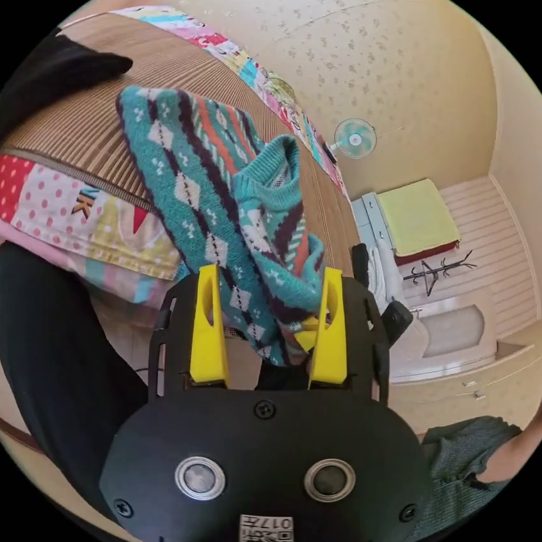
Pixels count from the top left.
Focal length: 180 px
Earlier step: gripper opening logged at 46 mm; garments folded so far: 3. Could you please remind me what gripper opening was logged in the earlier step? 46 mm
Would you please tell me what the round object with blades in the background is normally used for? Moving air to cool people
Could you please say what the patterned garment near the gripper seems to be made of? It seems to be made of a soft knitted fabric.
Depth estimate for the spot at (132, 196), please. Roughly is fine. 0.2 m
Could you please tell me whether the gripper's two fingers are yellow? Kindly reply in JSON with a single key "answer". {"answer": "yes"}
how much further back is the spot at (334, 118) compared to the spot at (169, 402)
Roughly is fine. 1.4 m
Roughly how much farther back than the spot at (176, 270) is the spot at (355, 138)? Roughly is fine. 1.2 m
Depth estimate for the spot at (418, 218), please. Roughly is fine. 2.1 m
